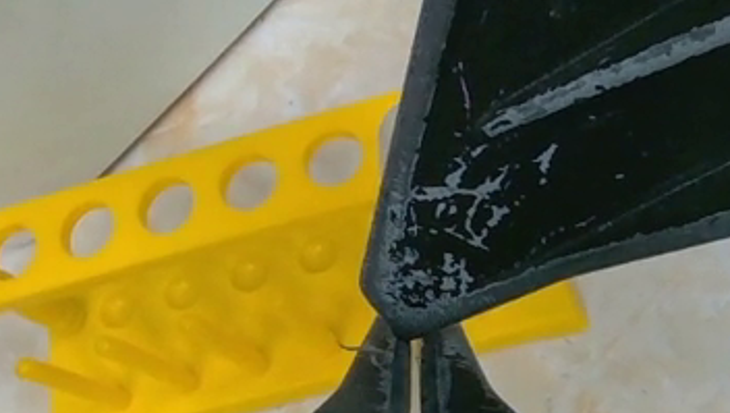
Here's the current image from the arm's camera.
**Question:** Out of pixel [675, 167] and pixel [343, 100], which one is the farther away?
**Answer:** Pixel [343, 100] is further away.

**Question:** Out of pixel [235, 115] and pixel [641, 173], which one is the farther away?
**Answer:** Pixel [235, 115] is further away.

**Question:** Out of pixel [482, 189] and pixel [17, 382], which one is the farther away?
**Answer:** Pixel [17, 382] is further away.

**Question:** the depth at pixel [558, 131]?
**Answer:** Around 108 millimeters.

